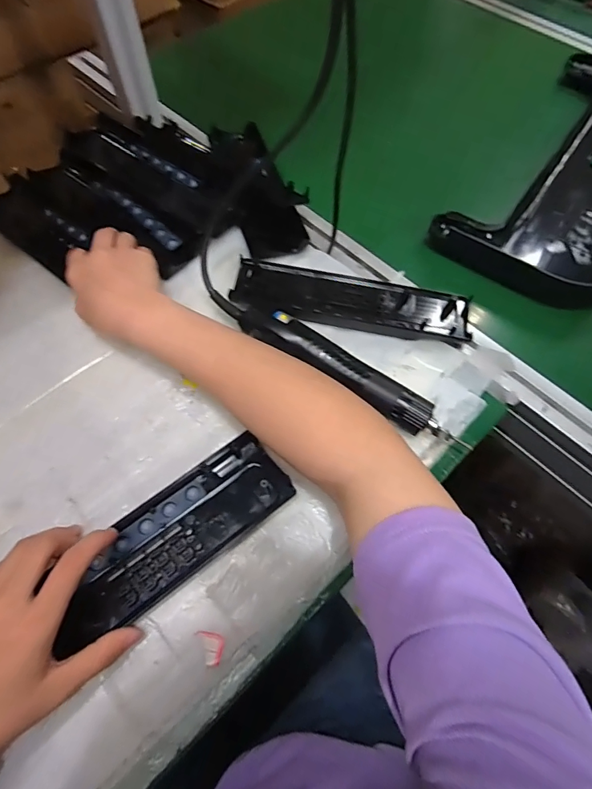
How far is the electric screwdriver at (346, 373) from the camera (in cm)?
40.1
